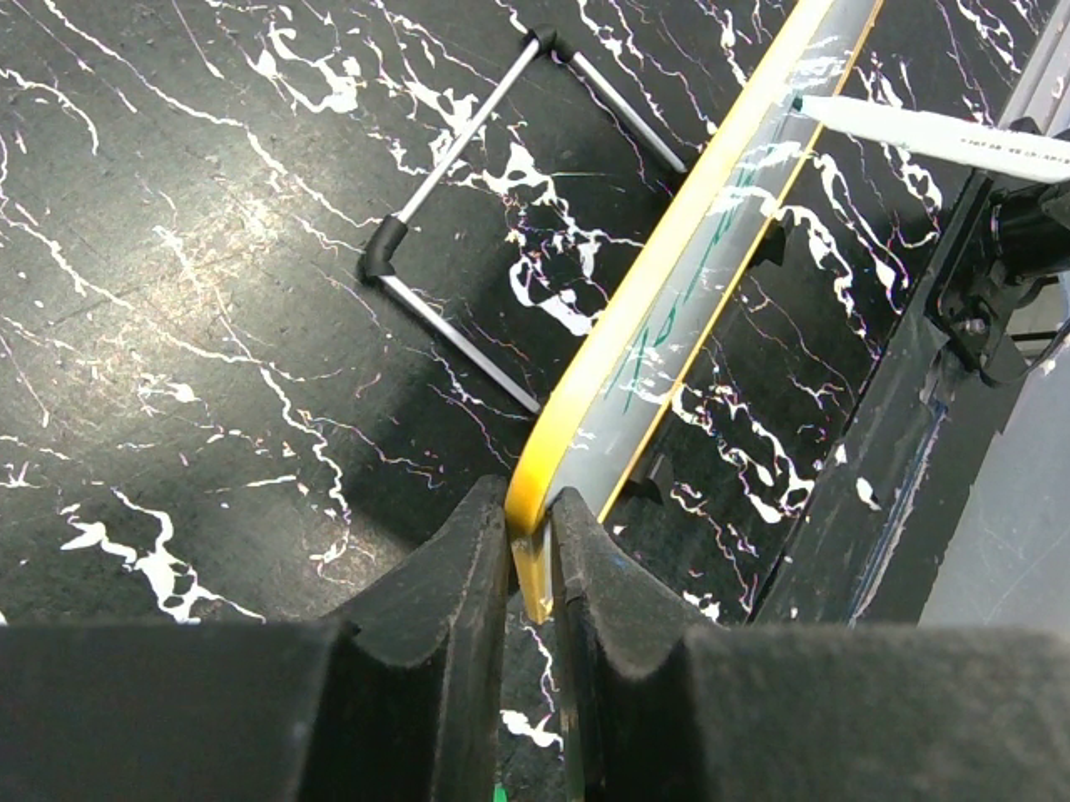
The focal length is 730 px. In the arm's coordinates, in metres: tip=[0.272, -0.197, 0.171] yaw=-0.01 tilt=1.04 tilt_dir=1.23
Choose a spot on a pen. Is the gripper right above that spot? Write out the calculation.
Pen: at (1045, 159)
Spot straight below the gripper: (340, 479)
Offset right in the image ≈ 0.122 m
Offset up in the image ≈ 0.082 m
Image right, in the arm's axes = (cos(yaw), sin(yaw)) = (cos(-0.01), sin(-0.01)) = (1.000, -0.010)
Image up, in the arm's axes = (-sin(yaw), cos(yaw)) = (0.010, 1.000)
Move = offset right × image right + offset up × image up = 0.122 × (1.000, -0.010) + 0.082 × (0.010, 1.000) = (0.123, 0.081) m
Goal = tip + move = (0.272, -0.197) + (0.123, 0.081) = (0.395, -0.116) m
Distance to move = √(0.123² + 0.081²) = 0.147 m
Lined up (within 0.02 m)? 0.147 ≥ 0.02, so no
